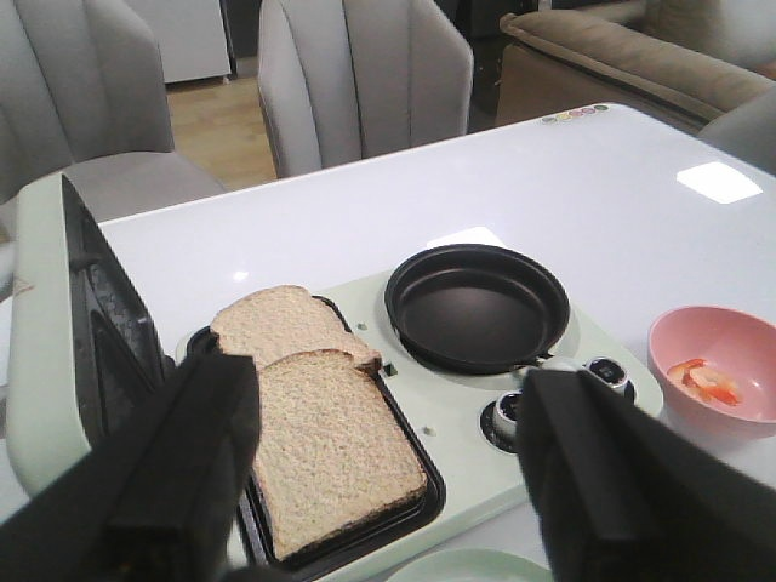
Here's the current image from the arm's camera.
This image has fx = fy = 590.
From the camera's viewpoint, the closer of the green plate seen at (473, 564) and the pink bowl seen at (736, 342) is the green plate.
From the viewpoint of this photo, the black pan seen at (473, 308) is 22.0 inches away.
